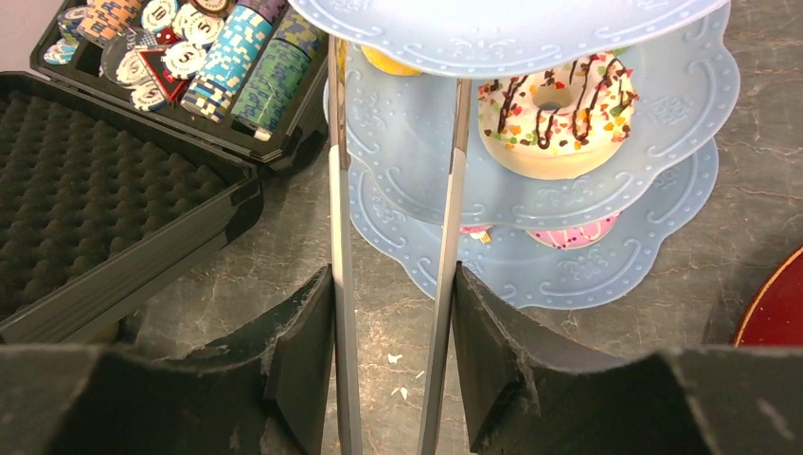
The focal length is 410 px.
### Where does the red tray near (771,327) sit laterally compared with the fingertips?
right: 22.6 cm

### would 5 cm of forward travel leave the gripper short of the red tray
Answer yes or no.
no

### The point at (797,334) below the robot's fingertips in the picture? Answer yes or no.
yes

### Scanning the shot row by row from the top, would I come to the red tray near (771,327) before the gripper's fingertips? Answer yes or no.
no

